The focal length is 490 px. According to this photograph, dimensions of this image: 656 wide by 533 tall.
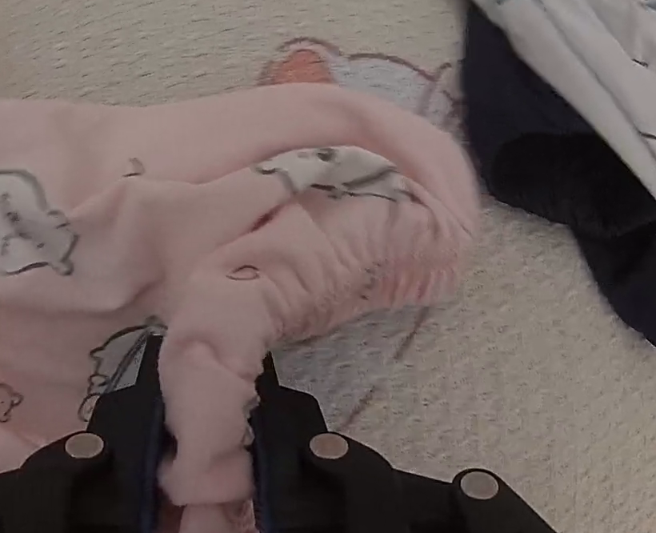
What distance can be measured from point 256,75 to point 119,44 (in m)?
0.06

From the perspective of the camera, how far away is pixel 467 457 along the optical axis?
18.5cm

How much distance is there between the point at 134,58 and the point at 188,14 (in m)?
0.03

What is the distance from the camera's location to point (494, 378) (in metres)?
0.19

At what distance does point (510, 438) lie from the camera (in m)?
0.19

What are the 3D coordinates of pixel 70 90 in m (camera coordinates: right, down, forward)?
(-0.100, -0.070, 0.166)

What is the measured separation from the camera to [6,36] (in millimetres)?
162

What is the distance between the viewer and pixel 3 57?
0.527 feet

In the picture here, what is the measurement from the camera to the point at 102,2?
0.18 metres

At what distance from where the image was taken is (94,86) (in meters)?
0.17

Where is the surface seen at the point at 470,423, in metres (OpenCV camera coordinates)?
(0.060, 0.063, 0.186)

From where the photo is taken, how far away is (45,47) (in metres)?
0.17

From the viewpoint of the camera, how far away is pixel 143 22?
0.18 m

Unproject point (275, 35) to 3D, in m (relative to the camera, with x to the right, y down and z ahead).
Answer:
(-0.019, -0.097, 0.190)
